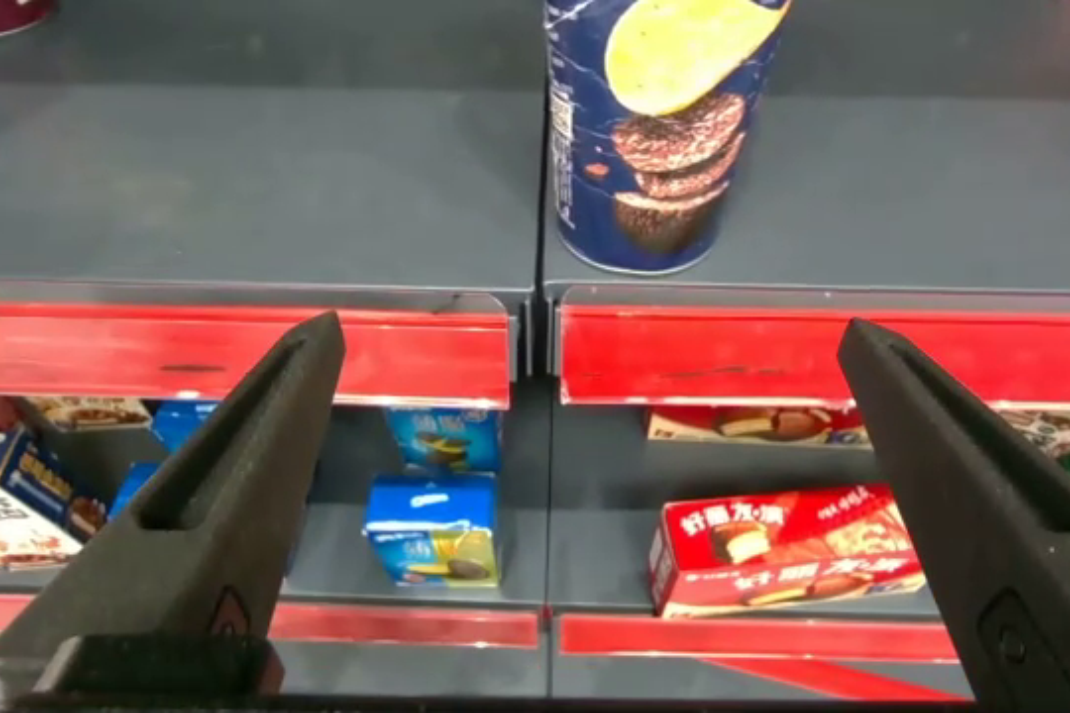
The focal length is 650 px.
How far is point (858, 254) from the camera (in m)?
0.276
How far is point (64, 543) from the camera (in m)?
0.664
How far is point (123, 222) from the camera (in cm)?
28.8
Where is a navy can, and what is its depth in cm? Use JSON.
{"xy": [660, 62], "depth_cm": 19.8}
